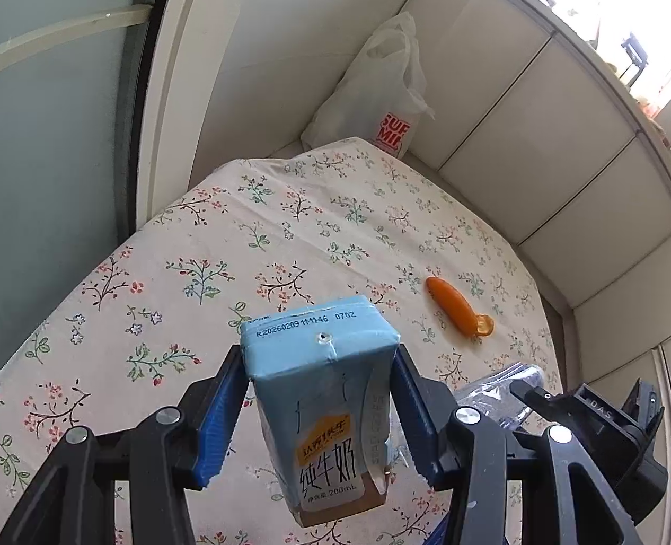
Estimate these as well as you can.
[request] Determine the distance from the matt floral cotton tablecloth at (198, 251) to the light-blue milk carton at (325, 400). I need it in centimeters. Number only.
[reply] 21.5
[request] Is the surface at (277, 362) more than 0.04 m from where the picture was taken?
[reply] Yep
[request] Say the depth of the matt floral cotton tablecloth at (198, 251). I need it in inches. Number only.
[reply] 10.5
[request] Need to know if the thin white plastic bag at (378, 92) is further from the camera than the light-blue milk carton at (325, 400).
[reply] Yep
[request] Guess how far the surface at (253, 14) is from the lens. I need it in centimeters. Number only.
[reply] 33.2
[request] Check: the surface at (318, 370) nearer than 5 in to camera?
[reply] Yep
